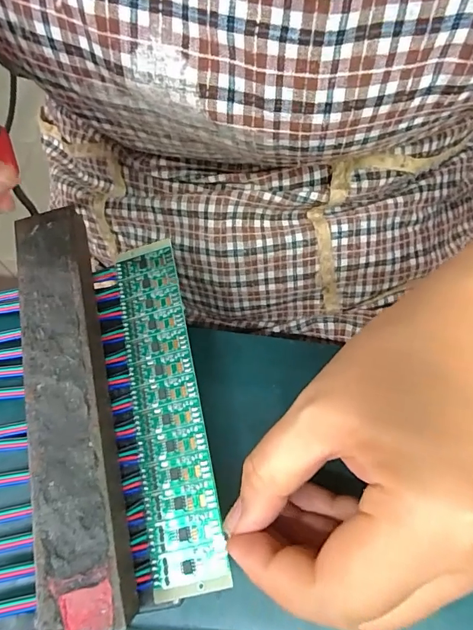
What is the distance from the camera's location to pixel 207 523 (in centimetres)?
17.3

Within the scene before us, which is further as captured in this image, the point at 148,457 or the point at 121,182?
the point at 121,182

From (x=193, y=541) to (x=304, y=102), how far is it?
175mm

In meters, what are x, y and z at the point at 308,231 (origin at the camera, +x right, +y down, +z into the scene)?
(0.043, -0.049, 0.247)

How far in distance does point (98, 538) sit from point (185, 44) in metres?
0.18

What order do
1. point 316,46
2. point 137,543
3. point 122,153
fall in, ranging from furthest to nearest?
point 122,153 > point 137,543 > point 316,46

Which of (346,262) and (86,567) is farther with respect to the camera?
(346,262)

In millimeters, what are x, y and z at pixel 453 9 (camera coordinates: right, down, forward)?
(64, -90, 123)

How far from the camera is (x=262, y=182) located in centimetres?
23.4

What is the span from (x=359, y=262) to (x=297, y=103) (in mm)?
127

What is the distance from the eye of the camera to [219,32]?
138 millimetres

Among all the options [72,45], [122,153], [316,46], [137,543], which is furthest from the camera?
[122,153]

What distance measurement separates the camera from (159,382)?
19.9 cm

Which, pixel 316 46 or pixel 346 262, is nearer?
pixel 316 46

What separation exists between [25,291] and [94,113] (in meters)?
0.09

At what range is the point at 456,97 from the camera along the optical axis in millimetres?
148

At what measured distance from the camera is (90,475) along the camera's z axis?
0.17 metres

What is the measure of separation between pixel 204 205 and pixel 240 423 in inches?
4.90

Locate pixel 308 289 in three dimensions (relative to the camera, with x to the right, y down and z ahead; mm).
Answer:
(46, -16, 264)

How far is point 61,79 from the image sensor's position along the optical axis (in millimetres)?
171

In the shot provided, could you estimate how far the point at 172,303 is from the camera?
0.699 feet

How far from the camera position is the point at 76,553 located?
0.514 ft

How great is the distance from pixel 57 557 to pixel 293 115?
18.6cm
